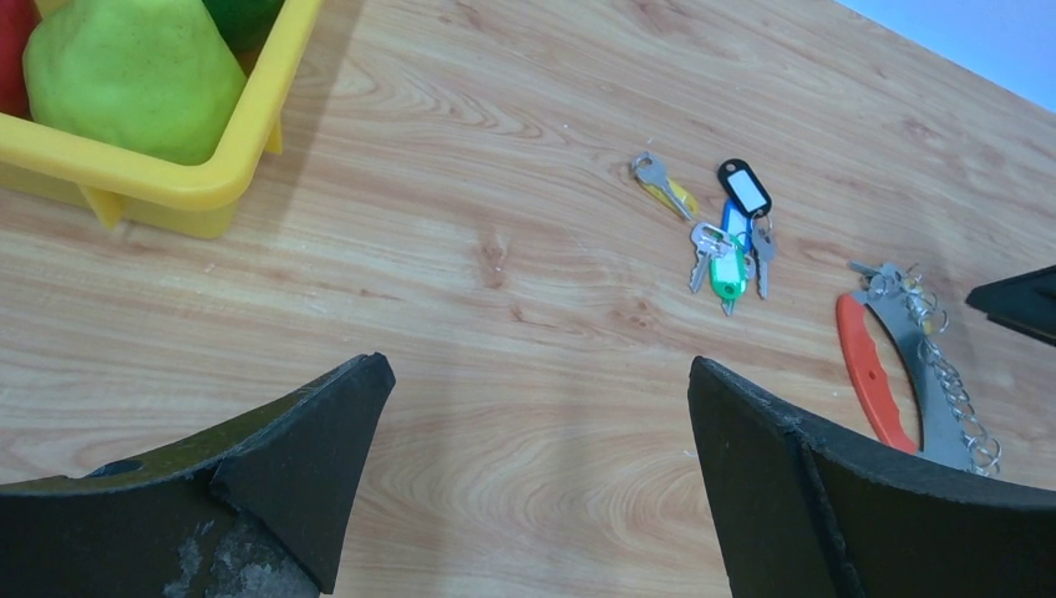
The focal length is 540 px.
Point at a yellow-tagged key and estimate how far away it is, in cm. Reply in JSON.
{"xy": [665, 189], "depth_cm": 35.0}
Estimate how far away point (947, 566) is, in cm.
5.6
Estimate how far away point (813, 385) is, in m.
0.34
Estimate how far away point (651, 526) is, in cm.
26.2
